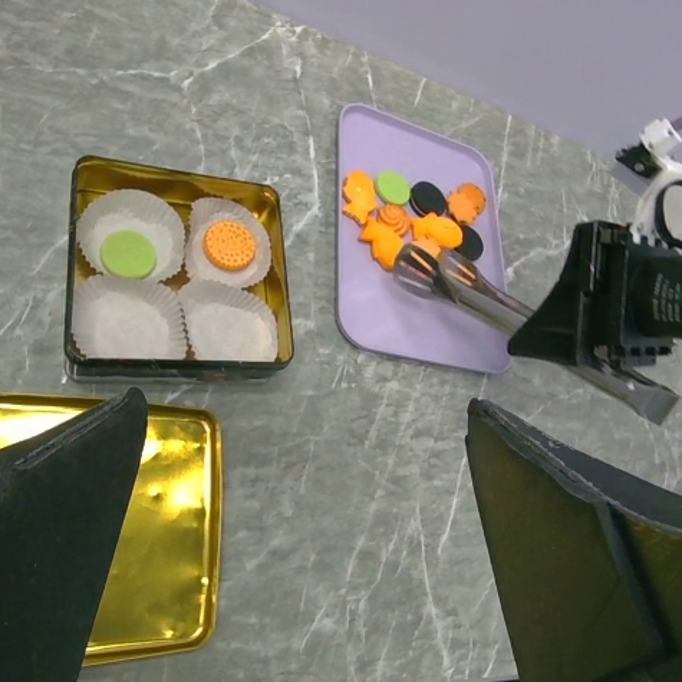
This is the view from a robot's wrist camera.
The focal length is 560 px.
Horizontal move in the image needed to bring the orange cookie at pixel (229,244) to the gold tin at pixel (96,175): left.
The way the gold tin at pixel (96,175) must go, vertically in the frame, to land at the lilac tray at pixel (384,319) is down.
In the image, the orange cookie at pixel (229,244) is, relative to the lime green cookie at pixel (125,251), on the right.
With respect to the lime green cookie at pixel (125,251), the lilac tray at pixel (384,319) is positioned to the right in the frame.
